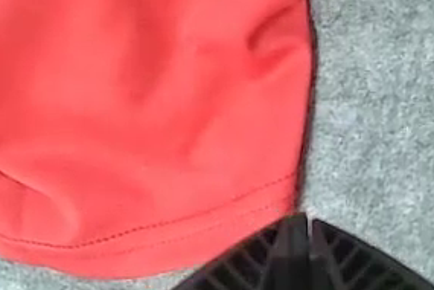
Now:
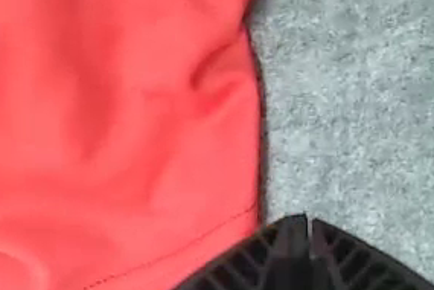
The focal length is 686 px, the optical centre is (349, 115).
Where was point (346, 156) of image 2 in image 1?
[392, 135]
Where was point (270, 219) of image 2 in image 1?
[306, 189]
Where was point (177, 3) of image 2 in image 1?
out of view
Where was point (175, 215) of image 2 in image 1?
[213, 174]
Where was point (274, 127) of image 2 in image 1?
[323, 97]
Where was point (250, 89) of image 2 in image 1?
[304, 56]
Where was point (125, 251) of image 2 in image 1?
[158, 203]
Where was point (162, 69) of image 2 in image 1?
[221, 25]
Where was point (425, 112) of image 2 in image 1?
out of view
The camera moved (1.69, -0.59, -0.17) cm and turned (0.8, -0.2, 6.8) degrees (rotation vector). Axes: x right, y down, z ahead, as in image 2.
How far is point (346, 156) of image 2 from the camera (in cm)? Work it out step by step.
Match in image 1: (392, 135)
Lens distortion: small
With the camera's turn undone = (392, 135) rotated by (-0.8, 0.2, -6.8) degrees = (397, 139)
Shift in x = 397 − 346 = 51 px
Pixels from centre = 397 − 349 = 48 px
Depth = (focal length × move right − pixels from centre × move ahead) ÷ shift = (686 × 1.69 − 48 × (-0.17)) ÷ 51 = (1159.34 − (-8.16)) ÷ 51 = 1167.5 ÷ 51 = 22.9 cm
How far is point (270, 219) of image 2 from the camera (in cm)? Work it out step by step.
Match in image 1: (306, 189)
Lens distortion: small
With the camera's turn undone = (306, 189) rotated by (-0.8, 0.2, -6.8) degrees = (318, 203)
Shift in x = 318 − 270 = 48 px
Pixels from centre = 318 − 349 = -31 px
Depth = (focal length × move right − pixels from centre × move ahead) ÷ shift = (686 × 1.69 − (-31) × (-0.17)) ÷ 48 = (1159.34 − 5.27) ÷ 48 = 1154.07 ÷ 48 = 24.0 cm
